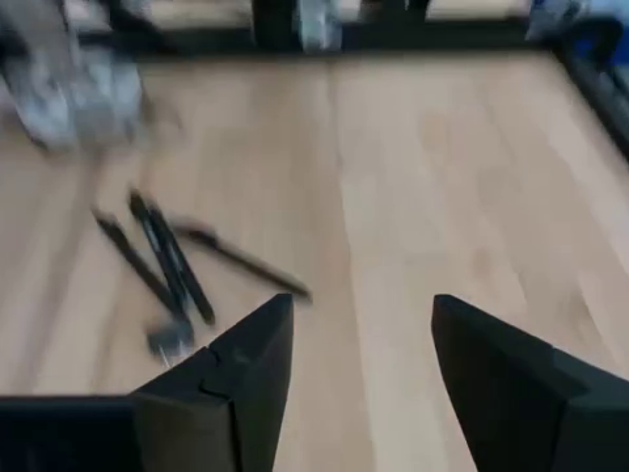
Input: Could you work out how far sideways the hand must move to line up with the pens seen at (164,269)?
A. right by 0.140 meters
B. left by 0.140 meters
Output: B
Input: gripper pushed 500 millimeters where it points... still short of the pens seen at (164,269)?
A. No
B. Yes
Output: A
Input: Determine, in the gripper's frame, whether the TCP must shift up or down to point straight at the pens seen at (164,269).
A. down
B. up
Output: A
